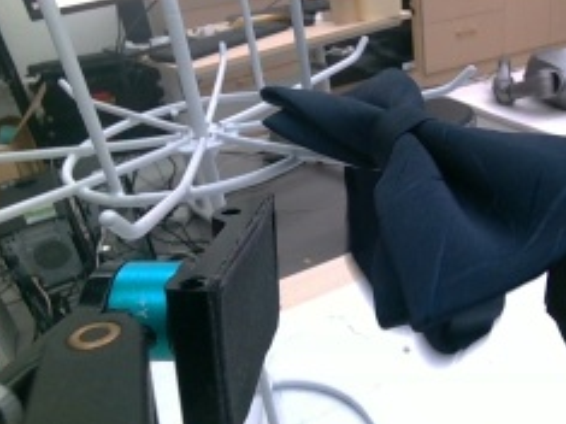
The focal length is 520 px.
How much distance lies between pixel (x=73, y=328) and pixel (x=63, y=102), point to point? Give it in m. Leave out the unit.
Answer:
2.67
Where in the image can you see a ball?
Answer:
not in this picture
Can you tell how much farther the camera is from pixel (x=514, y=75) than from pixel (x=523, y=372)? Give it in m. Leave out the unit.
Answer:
2.23
